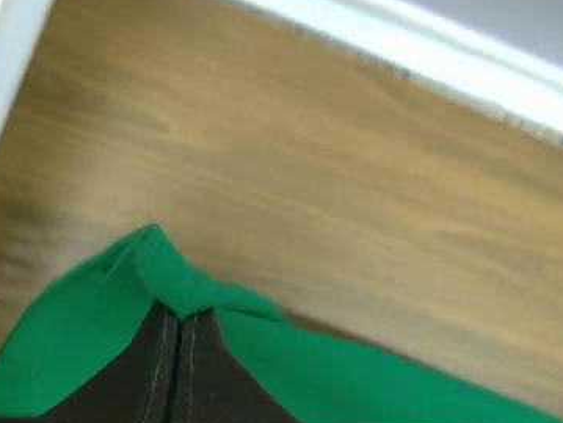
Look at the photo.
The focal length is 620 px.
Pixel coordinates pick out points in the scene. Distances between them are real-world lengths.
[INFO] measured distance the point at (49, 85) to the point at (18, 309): 11 centimetres
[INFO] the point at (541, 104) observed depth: 36 centimetres
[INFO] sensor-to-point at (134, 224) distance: 30 centimetres
